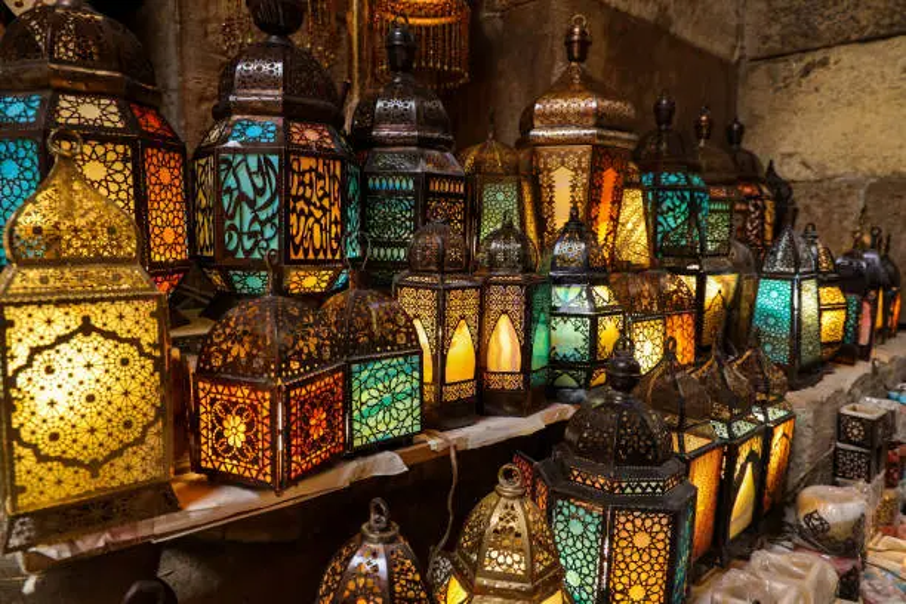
Q: Figure out whether the teal glass lantern panel seen at column 250, row 203 or the yellow stained glass lantern seen at column 579, row 145 is nearer the camera. Answer in a sentence.
A: The teal glass lantern panel is nearer.
Q: distance from camera to the hanging lantern seen at column 406, row 162? Roughly is fine. Tell me briefly.
A: Estimated at 1.2 meters.
Q: Give your best guess for how wide the yellow stained glass lantern seen at column 579, row 145 is. Roughly is fine. Tell me briefly.
A: Around 0.2 meters across.
Q: How long is the hanging lantern seen at column 406, row 162 in actual size? Roughly is fine. Tell me briefly.
A: About 0.4 meters.
